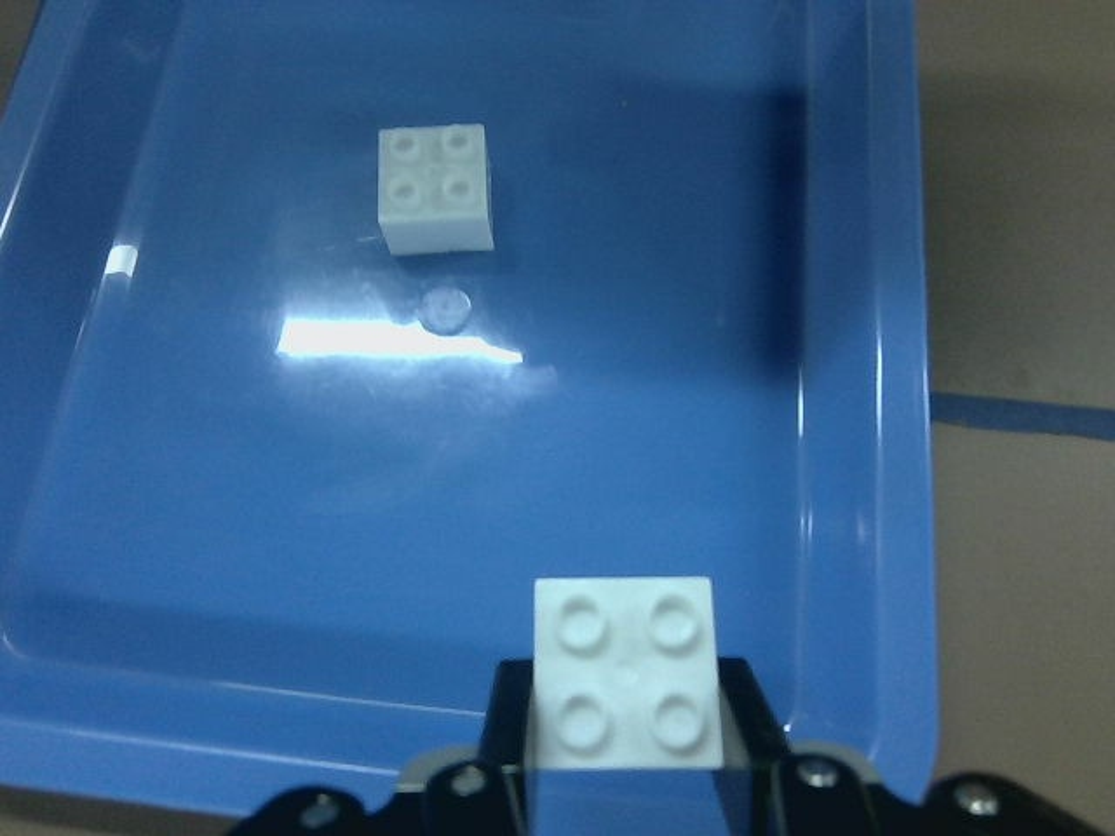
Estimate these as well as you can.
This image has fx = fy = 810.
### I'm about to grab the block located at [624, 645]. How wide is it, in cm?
3.1 centimetres

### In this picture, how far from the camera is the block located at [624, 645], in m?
0.143 metres

